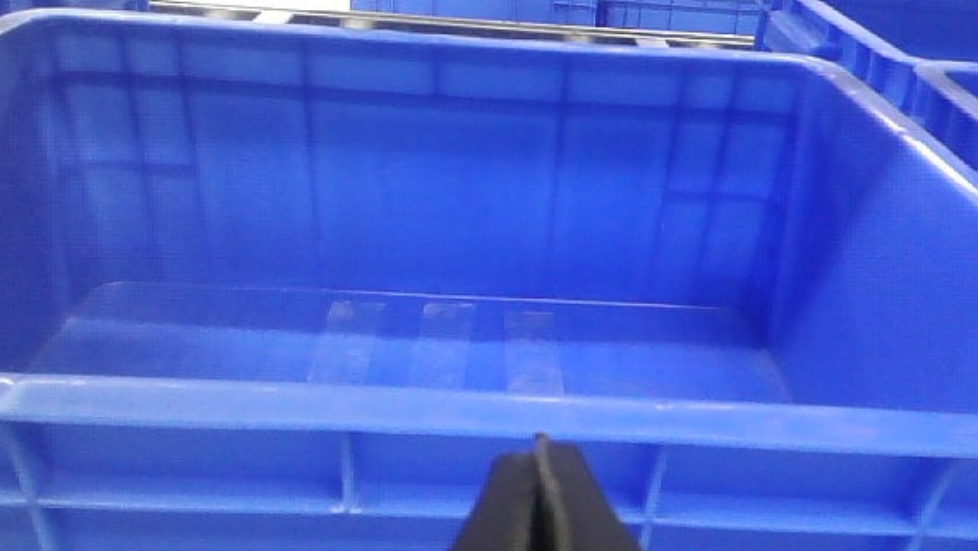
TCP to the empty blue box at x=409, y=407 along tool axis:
60 mm
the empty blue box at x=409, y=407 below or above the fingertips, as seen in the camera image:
Above
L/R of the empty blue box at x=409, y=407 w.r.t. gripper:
Left
